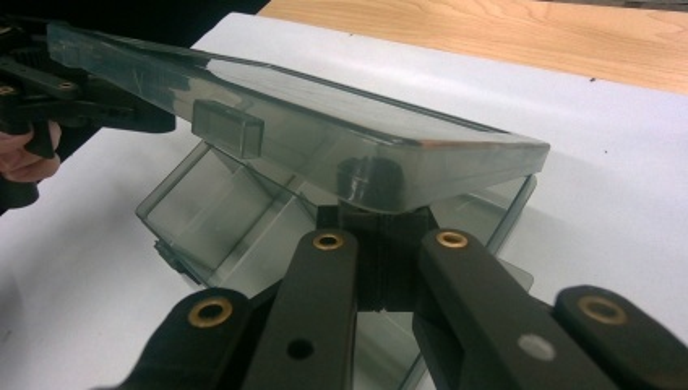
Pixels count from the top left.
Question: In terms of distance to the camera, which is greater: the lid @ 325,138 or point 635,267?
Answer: Point 635,267 is the farther one.

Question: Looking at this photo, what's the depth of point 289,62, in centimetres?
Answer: 33.6 cm or so.

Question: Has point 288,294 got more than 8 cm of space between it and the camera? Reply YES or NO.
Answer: NO

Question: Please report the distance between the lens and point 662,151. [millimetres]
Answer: Depth: 182 mm.

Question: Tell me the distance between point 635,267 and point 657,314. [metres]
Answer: Somewhere around 0.021 m.

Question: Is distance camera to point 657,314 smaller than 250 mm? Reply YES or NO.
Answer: YES

